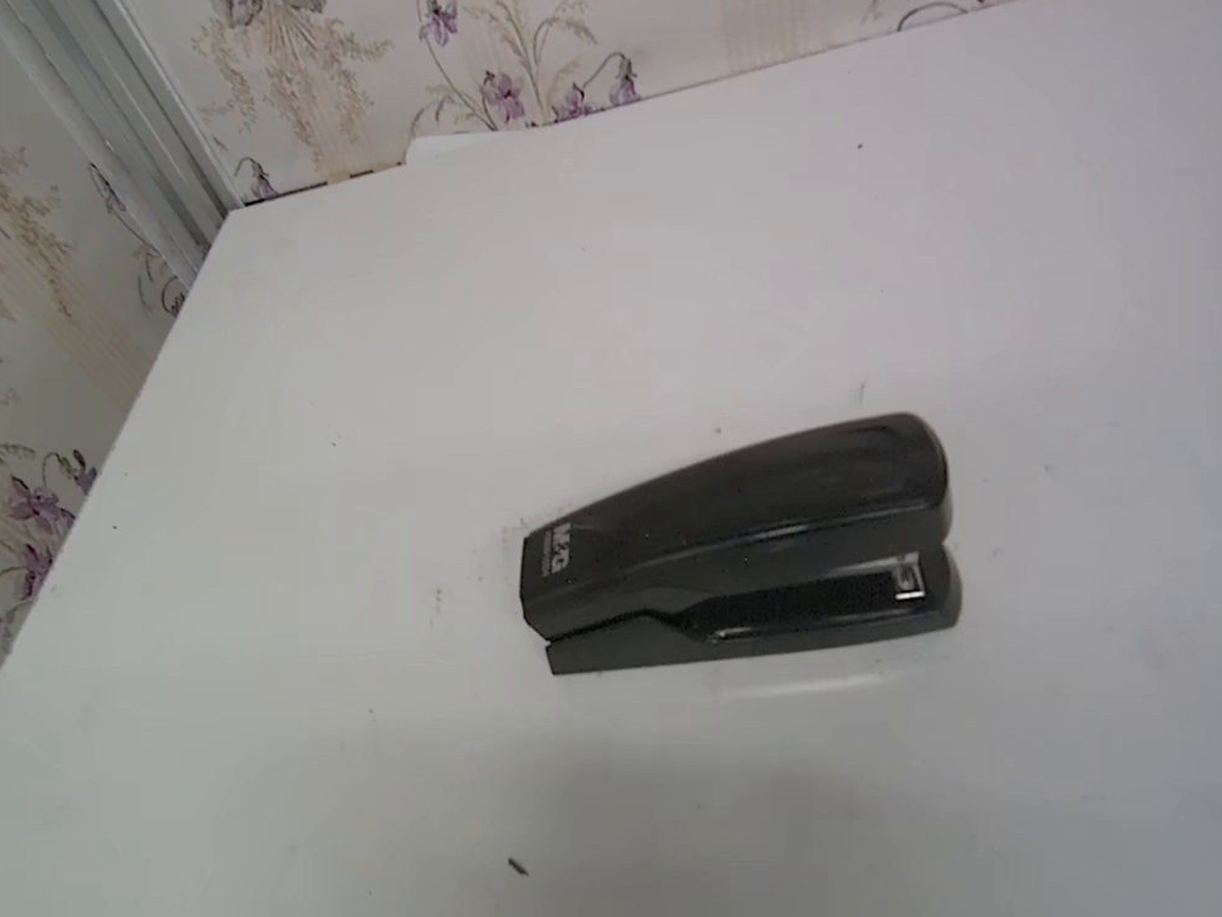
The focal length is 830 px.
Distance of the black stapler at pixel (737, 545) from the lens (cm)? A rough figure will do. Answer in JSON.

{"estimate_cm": 18}

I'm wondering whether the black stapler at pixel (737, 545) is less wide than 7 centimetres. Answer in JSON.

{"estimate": true}

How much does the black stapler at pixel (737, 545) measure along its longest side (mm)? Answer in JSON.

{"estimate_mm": 100}

